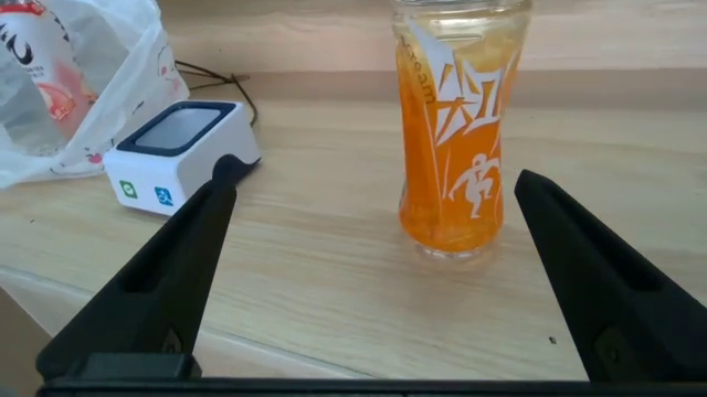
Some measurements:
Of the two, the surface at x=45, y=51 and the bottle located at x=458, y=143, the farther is the surface at x=45, y=51.
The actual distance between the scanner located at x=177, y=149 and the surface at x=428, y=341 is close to 25.3 centimetres.
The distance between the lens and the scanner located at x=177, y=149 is 31.2 centimetres.
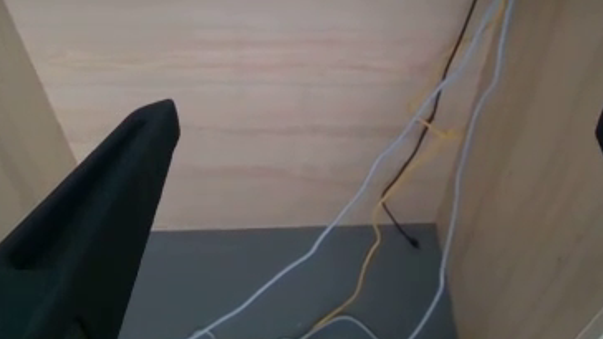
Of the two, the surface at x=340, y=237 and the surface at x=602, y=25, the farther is the surface at x=340, y=237.
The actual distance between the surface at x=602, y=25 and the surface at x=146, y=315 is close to 97.5 centimetres.
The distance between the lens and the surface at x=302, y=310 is 113.8 centimetres.
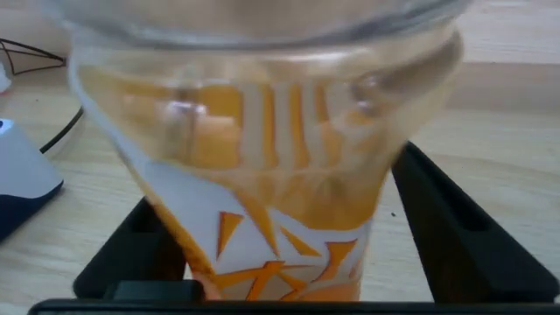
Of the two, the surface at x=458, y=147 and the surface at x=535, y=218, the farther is the surface at x=458, y=147.
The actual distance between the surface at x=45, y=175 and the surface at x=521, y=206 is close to 37.3 centimetres.
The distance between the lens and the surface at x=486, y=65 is 37.6 centimetres.
